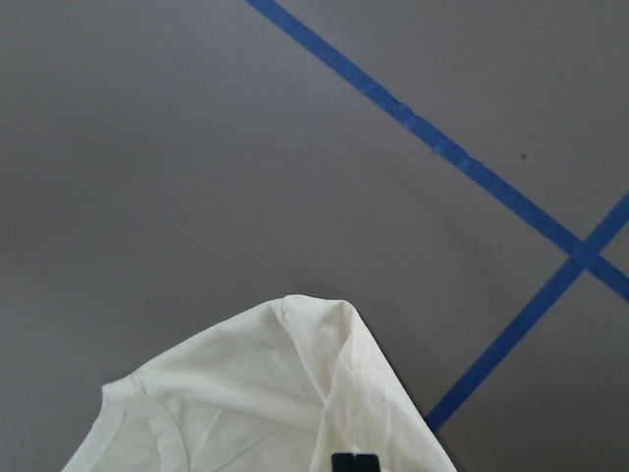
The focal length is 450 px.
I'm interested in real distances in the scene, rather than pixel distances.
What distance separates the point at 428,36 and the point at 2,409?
0.366 meters

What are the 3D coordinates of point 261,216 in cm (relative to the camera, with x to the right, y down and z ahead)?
(-3.2, -1.1, 27.3)

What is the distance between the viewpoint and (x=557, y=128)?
24.2 centimetres

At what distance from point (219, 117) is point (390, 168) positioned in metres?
0.108

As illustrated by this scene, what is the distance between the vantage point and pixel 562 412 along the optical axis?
0.244 m

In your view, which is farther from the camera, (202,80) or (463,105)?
(202,80)

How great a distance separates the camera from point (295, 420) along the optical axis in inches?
10.49

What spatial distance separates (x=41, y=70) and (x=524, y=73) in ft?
0.983

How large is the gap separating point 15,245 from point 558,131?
1.129 feet

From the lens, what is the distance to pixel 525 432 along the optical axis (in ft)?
0.814

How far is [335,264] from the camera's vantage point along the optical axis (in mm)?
266

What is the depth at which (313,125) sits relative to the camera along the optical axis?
0.267 metres

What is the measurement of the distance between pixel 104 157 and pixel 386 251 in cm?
18.9

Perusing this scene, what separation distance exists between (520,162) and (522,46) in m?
0.062

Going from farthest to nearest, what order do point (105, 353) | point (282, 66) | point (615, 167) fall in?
point (105, 353) → point (282, 66) → point (615, 167)

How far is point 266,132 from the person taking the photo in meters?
0.272

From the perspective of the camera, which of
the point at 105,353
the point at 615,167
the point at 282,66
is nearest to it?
the point at 615,167

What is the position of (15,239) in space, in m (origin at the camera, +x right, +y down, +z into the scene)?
(-0.203, 0.003, 0.306)

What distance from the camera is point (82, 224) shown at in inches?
11.65

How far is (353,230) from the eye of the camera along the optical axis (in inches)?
10.38

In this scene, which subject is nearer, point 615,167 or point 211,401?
point 615,167

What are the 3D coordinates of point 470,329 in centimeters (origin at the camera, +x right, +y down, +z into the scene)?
(8.6, 5.3, 25.3)

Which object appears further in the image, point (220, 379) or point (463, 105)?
point (220, 379)
